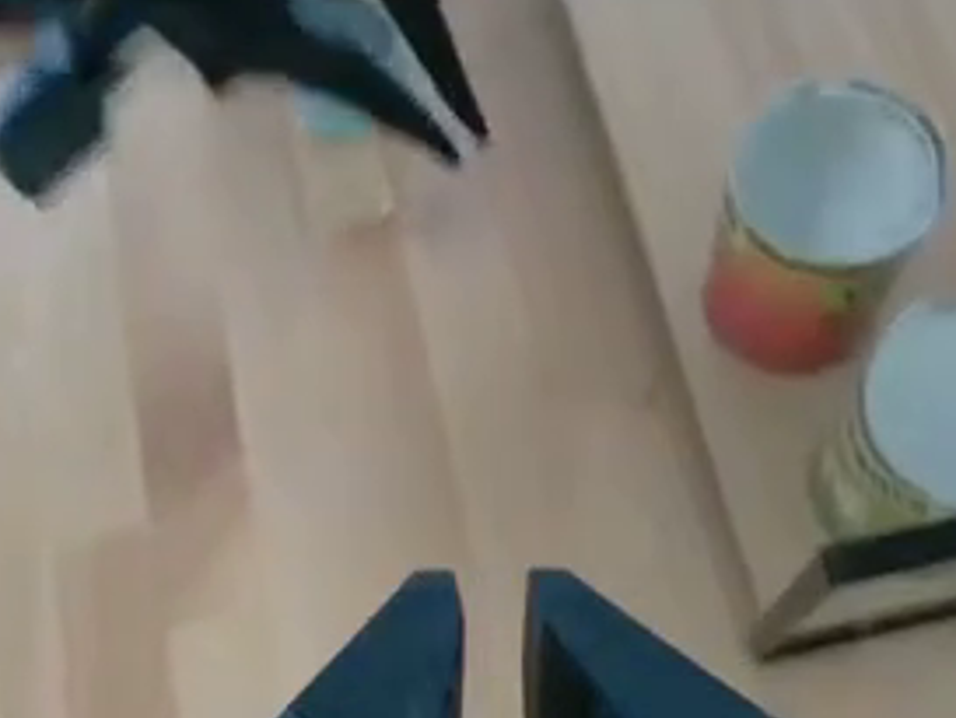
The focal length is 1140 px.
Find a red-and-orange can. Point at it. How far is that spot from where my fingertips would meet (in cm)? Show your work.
Where the fingertips would meet: pixel (486, 619), depth: about 11.0 cm
Red-and-orange can: pixel (835, 201), depth: about 35.8 cm
Ahead = object depth - fingertip depth = 35.8 - 11.0 = 24.8 cm
Right of the fingertips: about 13.4 cm
Down from the fingertips: about -8.9 cm
Total distance = sqrt(ahead^2 + right^2 + down^2) = sqrt(24.8^2 + 13.4^2 + (-8.9)^2) = 29.6 cm
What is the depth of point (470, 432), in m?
0.502
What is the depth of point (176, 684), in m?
0.489
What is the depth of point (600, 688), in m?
0.079
